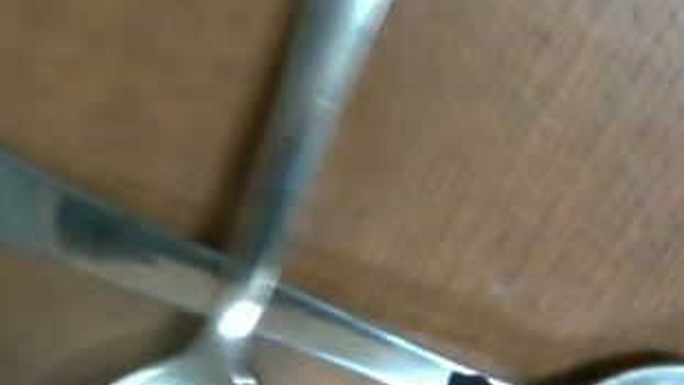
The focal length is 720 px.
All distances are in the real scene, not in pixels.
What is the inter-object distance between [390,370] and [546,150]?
46 mm

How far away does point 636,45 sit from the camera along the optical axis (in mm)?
113

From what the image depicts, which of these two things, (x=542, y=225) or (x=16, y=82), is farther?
(x=542, y=225)

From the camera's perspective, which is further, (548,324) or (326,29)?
(548,324)

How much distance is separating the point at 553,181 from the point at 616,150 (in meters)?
0.010

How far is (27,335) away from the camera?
0.390 ft

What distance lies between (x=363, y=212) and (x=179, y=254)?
31 mm

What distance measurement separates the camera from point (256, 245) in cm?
11.7

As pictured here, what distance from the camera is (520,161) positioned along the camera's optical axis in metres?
0.118

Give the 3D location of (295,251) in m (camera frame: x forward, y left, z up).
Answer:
(0.119, 0.008, -0.010)

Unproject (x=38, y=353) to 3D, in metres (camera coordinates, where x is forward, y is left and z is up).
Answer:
(0.121, 0.053, -0.029)

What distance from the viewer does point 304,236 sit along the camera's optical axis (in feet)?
0.387

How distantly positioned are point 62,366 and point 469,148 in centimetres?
7.9

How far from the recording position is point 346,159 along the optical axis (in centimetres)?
11.3

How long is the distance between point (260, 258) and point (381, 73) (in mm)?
36

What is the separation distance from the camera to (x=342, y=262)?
0.121 metres

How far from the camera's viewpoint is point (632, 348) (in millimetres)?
135

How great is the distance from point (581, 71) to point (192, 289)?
6.9cm

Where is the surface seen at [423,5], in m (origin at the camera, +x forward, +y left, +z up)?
(0.105, -0.011, 0.027)

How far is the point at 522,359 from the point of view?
0.133m
